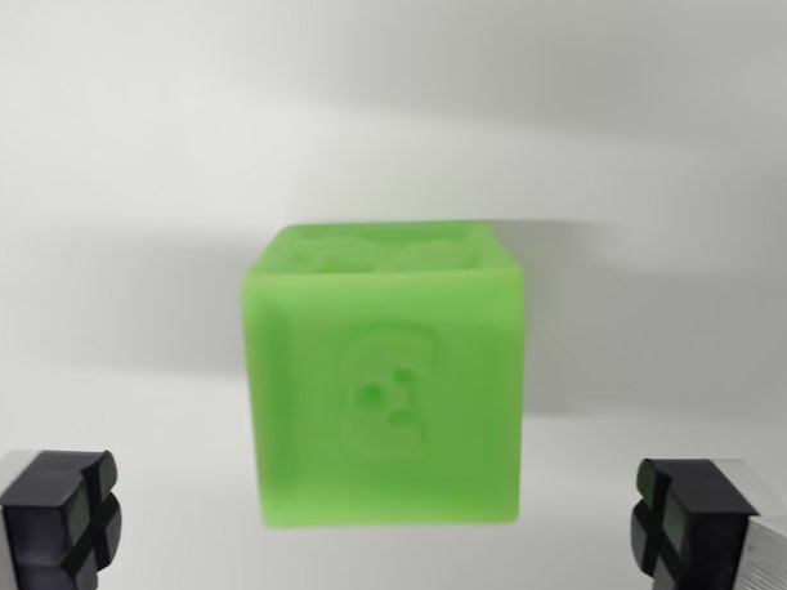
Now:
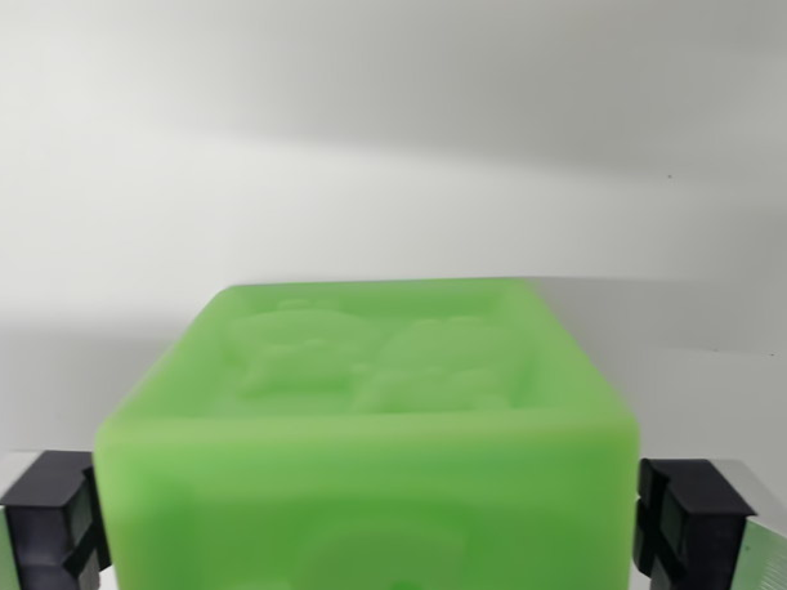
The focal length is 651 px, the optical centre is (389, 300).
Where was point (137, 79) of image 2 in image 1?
[233, 89]
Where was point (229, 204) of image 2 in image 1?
[290, 170]
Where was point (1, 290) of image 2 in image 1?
[138, 227]
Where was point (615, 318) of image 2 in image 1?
[543, 248]
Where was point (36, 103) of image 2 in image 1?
[168, 104]
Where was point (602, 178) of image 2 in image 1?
[532, 154]
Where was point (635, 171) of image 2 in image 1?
[554, 149]
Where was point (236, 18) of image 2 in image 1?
[297, 51]
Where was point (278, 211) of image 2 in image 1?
[321, 175]
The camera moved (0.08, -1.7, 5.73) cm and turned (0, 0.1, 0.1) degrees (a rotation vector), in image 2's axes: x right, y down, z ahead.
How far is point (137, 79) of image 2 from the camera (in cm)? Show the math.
Same point in image 1: (233, 89)
Lens distortion: small
Corrected for the turn = (233, 89) rotated by (0, -0.1, -0.1) degrees = (231, 89)
Shift in x = 231 - 137 = 94 px
Pixels from centre = 231 - 389 = -158 px
Depth = (focal length × move right - pixels from centre × move ahead) / shift = (651 × 0.08 - (-158) × 5.73) / 94 = (52.08 - (-905.34)) / 94 = 957.42 / 94 = 10.2 cm
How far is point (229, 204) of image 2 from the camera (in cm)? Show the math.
Same point in image 1: (290, 170)
Lens distortion: small
Corrected for the turn = (290, 170) rotated by (0, -0.1, -0.1) degrees = (289, 170)
Shift in x = 289 - 229 = 60 px
Pixels from centre = 289 - 389 = -100 px
Depth = (focal length × move right - pixels from centre × move ahead) / shift = (651 × 0.08 - (-100) × 5.73) / 60 = (52.08 - (-573)) / 60 = 625.08 / 60 = 10.4 cm
